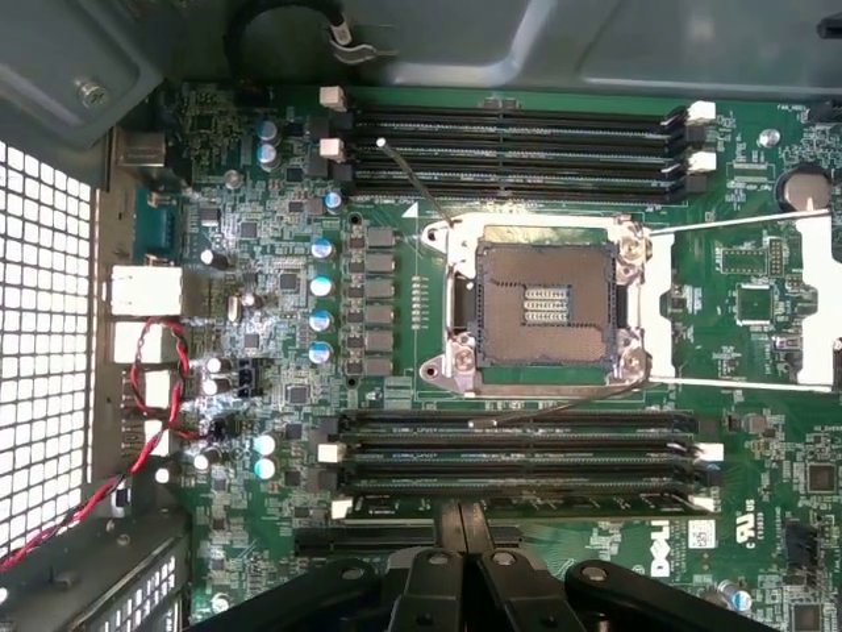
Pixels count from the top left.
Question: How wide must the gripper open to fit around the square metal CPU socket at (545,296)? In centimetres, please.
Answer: 5.9 centimetres

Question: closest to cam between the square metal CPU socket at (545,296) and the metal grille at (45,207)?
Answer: the metal grille

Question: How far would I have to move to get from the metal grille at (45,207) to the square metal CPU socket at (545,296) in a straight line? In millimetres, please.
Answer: 177 millimetres

